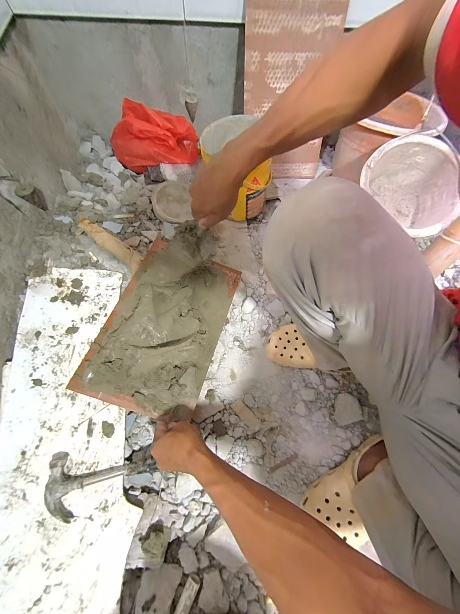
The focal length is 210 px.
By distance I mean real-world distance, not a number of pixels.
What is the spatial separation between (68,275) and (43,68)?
0.640m

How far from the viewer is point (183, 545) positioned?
0.410 m

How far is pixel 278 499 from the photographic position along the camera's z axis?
25.1cm

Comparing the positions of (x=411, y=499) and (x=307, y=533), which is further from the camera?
(x=411, y=499)

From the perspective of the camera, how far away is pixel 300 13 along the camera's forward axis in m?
0.529

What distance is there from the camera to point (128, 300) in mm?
501

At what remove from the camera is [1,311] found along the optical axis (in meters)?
0.435

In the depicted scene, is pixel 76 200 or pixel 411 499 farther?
pixel 76 200

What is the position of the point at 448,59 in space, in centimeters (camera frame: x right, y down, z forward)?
(18.0, -20.4, 17.6)

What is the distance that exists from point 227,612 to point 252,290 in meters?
0.633

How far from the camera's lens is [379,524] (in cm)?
32.4

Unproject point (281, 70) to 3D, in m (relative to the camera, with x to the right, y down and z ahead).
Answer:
(0.142, -0.647, 0.584)

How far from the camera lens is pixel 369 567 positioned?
0.613 feet

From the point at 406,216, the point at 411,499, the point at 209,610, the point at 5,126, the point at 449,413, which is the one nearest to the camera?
the point at 449,413

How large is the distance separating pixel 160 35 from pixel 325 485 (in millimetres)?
1178

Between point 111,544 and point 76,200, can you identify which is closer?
point 111,544

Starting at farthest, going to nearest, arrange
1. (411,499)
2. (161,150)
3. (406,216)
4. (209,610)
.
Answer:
(161,150) → (406,216) → (209,610) → (411,499)

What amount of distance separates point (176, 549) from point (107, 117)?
1232mm

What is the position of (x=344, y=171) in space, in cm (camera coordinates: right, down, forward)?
(37.8, -44.9, 70.6)

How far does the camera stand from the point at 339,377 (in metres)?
0.545

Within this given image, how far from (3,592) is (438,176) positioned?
4.058ft

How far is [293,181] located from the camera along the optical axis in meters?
0.748

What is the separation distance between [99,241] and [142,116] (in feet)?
1.334
